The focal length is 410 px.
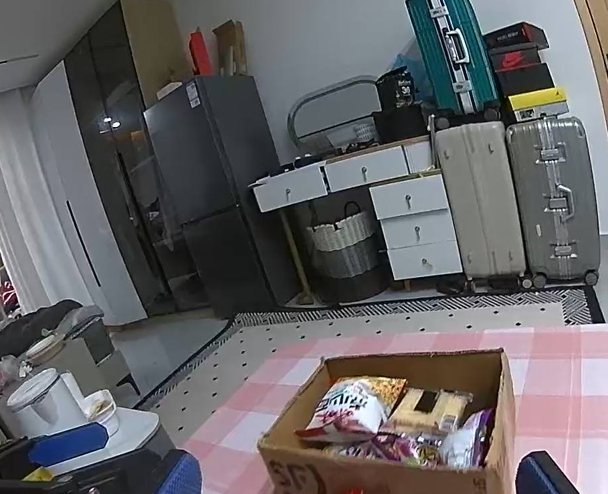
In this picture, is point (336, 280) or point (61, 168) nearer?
point (336, 280)

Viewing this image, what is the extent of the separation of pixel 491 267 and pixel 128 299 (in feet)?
10.509

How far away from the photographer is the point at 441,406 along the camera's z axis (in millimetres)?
366

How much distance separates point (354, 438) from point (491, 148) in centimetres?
194.1

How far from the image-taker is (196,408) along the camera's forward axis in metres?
1.838

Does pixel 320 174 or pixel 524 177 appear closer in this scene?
pixel 524 177

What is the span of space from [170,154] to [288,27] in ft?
4.192

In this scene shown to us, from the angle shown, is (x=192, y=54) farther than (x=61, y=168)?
No

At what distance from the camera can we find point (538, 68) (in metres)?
1.759

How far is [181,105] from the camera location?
2673mm

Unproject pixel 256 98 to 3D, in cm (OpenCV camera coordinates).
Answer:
(-38.1, -115.0, 299.2)

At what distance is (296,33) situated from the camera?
2786mm

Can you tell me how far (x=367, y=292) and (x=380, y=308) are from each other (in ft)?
0.790

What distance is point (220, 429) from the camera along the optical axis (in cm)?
59.3

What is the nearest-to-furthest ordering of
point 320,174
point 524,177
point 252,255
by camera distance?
point 524,177 < point 320,174 < point 252,255

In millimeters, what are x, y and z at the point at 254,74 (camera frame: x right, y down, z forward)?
(-417, -1385, 3043)

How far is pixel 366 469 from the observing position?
27.5 cm

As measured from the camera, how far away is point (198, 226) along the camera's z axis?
295.0 centimetres

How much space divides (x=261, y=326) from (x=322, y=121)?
1.486m

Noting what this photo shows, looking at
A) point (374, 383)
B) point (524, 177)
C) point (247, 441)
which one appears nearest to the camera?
point (374, 383)

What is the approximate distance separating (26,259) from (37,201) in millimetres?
548

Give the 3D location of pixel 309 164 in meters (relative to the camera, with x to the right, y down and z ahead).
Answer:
(0.024, -0.501, 2.455)

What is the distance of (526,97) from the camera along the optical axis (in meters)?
1.790
